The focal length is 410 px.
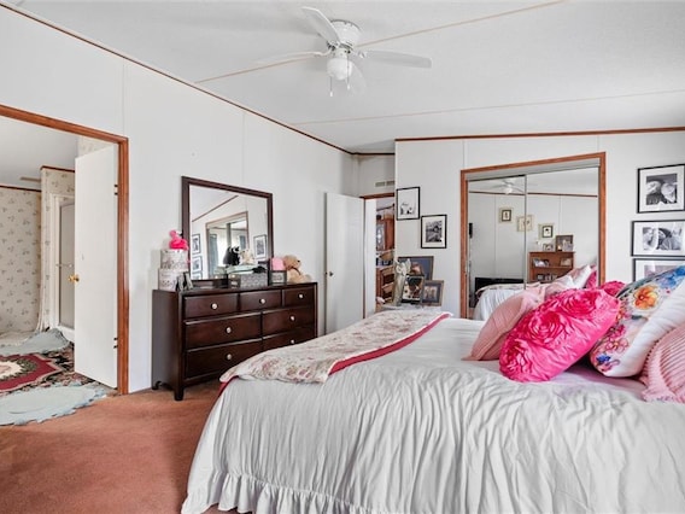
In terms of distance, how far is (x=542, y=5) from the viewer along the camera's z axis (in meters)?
2.30

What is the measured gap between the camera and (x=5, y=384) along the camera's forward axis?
3.48m

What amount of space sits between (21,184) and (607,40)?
7.40 meters

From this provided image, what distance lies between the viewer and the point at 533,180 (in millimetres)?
4643

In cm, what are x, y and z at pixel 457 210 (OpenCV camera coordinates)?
(136, -55, 487)

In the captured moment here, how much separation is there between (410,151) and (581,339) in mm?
3985

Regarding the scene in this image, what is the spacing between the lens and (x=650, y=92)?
10.9 feet

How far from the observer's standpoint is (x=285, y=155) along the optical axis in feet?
15.7

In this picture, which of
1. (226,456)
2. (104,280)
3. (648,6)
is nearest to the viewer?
(226,456)

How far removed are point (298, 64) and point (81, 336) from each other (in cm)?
304

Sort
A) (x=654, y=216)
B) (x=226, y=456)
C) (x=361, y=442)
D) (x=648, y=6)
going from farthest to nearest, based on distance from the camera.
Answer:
(x=654, y=216), (x=648, y=6), (x=226, y=456), (x=361, y=442)

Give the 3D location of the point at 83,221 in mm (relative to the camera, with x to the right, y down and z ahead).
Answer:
(-2339, -322, 3748)

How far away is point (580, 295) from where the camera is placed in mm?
1514

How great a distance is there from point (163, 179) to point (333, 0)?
2.03 m

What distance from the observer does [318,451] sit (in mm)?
1511

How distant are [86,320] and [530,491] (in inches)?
148

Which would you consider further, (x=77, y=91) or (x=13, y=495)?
(x=77, y=91)

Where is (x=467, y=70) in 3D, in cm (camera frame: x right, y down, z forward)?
(94, -140, 310)

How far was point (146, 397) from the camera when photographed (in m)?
3.20

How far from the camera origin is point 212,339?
337 cm

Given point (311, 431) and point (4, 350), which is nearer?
point (311, 431)

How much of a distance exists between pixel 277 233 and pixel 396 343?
9.60ft

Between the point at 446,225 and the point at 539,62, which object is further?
the point at 446,225
